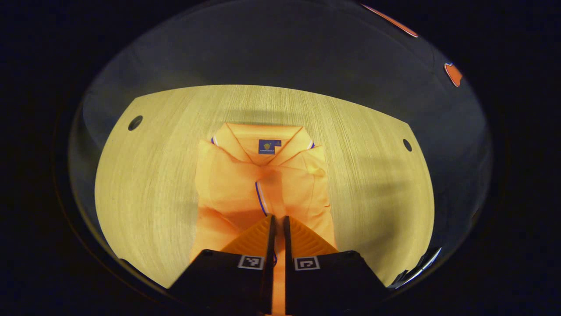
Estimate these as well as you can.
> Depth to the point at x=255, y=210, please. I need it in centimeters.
About 18.1cm from the camera.
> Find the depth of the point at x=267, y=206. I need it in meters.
About 0.172m.
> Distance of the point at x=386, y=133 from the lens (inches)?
The depth is 13.6in.
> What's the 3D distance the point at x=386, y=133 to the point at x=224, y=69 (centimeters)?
~51.5cm
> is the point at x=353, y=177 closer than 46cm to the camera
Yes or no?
yes
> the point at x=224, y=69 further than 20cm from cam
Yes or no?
yes
